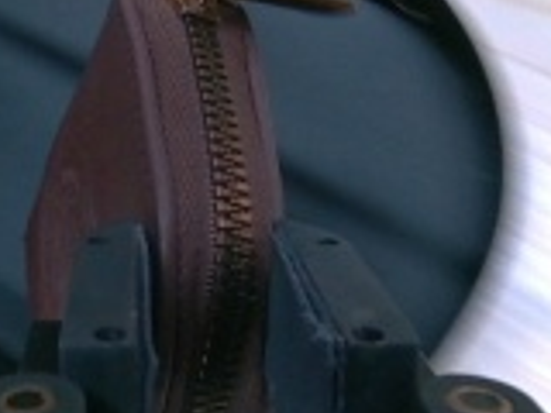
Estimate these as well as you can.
[request] Check the photo: how much farther is pixel (494,273) than the brown zip pouch at (170,170), in mm?
[reply] Looks like 99 millimeters.
[request] I need to know if pixel (339,39) is closer than 98 millimeters to the camera. Yes or no?
[reply] no
[request] Find the distance between pixel (390,394) and the camera. Report lengths in mm.
[reply] Pixel (390,394) sits about 77 millimeters away.
[request] Which is nearer to us in this shot, pixel (198,98) or pixel (373,397)?
[reply] Pixel (373,397), by the look of it.
[request] What depth would a depth sensor at the camera report for pixel (445,290), in mm?
[reply] Looks like 209 millimeters.
[request] Judging from the image, how far is pixel (494,273) from the brown zip pouch at (170,170), in mm?
[reply] roughly 124 millimeters
